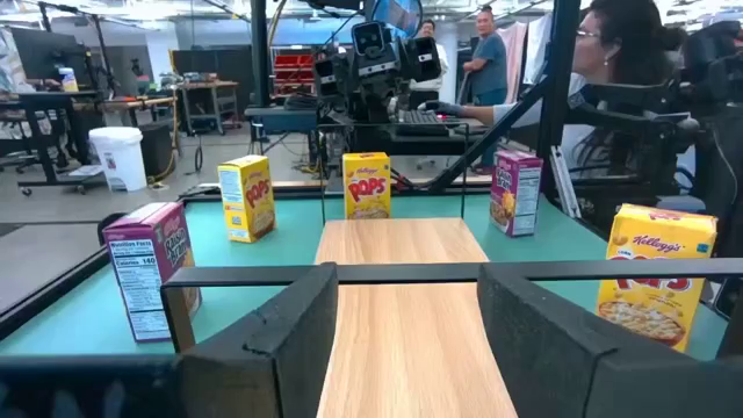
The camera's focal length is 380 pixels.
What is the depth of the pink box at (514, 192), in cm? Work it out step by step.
True size ≈ 12.9 cm
Opposite edges: (511, 236), (518, 151)
Size in the image = √((518 − 511)² + (236 − 151)²) = 85 px
Depth = focal length × true size / size in the image = 380 × 12.9 / 85 = 57.7 cm
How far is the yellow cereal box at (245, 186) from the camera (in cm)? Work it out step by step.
True size ≈ 13.1 cm
Opposite edges: (242, 157), (253, 241)
Size in the image = √((253 − 242)² + (241 − 157)²) = 85 px
Depth = focal length × true size / size in the image = 380 × 13.1 / 85 = 58.6 cm
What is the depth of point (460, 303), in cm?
34.4
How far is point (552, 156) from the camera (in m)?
0.722
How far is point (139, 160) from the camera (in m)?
3.515
